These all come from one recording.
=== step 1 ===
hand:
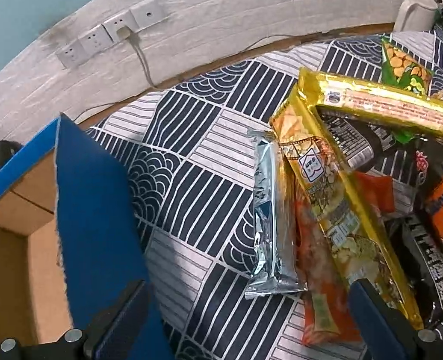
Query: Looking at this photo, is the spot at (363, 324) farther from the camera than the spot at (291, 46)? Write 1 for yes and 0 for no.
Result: 0
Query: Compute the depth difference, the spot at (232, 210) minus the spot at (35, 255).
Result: -2.2 inches
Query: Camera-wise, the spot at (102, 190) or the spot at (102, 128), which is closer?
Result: The spot at (102, 190)
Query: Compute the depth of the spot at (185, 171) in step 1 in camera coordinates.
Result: 9.9 inches
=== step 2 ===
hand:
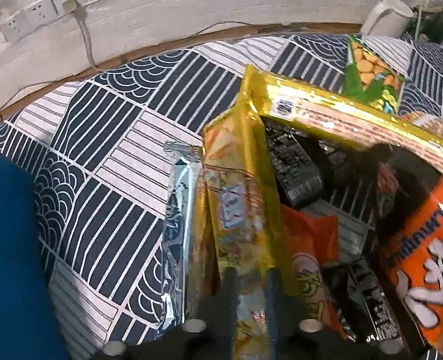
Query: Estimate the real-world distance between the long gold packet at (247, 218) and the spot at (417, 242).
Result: 3.6 inches
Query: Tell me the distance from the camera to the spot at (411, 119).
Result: 7.9 inches
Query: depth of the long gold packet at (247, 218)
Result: 5.5 inches
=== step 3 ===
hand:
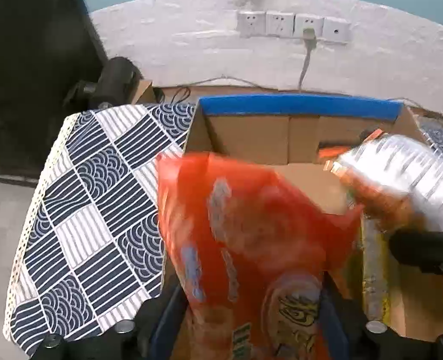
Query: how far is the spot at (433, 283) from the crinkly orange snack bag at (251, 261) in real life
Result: 7.7 inches
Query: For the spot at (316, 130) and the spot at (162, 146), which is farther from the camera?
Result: The spot at (162, 146)
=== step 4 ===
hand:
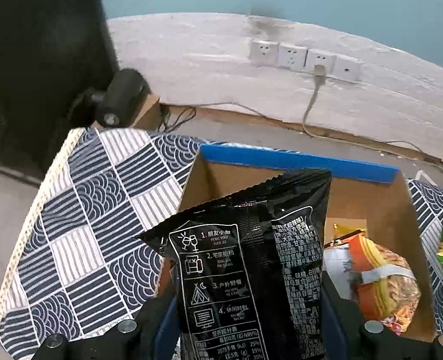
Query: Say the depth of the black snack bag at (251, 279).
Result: 3.8 inches
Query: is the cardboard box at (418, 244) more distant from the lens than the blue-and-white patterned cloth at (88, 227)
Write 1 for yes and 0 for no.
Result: 0
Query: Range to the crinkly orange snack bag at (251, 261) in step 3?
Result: 3.9 inches
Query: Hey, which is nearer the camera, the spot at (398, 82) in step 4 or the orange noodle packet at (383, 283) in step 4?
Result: The orange noodle packet at (383, 283) in step 4
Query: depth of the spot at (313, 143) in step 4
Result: 35.8 inches
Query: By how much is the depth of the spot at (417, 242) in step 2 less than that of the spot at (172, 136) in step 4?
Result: 12.5 inches
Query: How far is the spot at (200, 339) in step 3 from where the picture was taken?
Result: 3.6 inches
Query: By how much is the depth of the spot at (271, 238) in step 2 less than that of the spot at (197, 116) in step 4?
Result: 34.5 inches
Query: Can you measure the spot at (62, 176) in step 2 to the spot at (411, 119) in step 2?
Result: 12.6 inches
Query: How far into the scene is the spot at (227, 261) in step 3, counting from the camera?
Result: 3.9 inches
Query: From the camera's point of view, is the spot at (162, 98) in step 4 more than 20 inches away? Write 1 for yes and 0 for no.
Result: 1
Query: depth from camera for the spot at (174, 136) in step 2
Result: 8.4 inches
